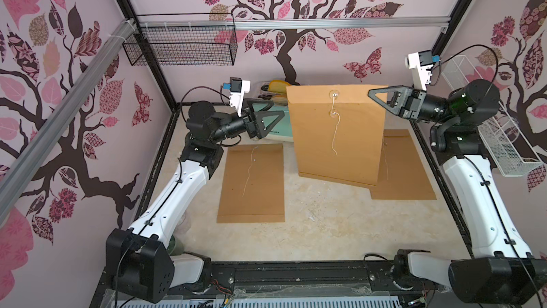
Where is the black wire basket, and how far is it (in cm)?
(210, 38), 95.1 cm
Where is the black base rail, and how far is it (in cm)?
(308, 279), 76.4 cm
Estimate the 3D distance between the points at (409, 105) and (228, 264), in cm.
71.8
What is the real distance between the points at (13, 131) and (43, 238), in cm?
26.7
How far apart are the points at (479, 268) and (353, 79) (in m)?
0.90
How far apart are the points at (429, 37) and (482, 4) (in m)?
0.19
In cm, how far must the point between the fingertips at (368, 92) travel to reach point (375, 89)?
1.6
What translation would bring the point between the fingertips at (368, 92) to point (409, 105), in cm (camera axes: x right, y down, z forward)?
8.4, 3.1, -1.9
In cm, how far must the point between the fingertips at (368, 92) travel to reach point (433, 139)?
16.9
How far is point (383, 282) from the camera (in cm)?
74.0
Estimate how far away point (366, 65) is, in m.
1.12
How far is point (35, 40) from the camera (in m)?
0.57
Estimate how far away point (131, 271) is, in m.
0.43
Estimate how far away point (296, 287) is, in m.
0.74
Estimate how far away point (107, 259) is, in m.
0.41
